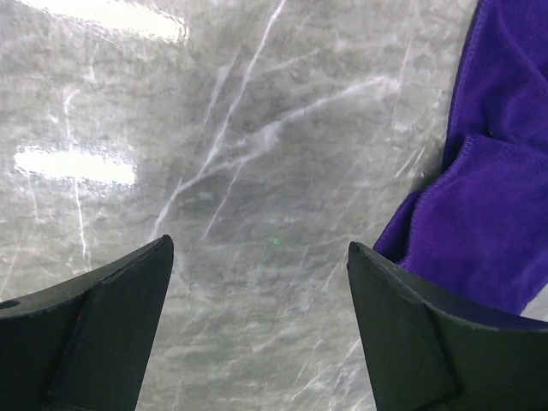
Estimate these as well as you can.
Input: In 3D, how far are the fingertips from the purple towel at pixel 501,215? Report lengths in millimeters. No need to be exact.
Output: 233
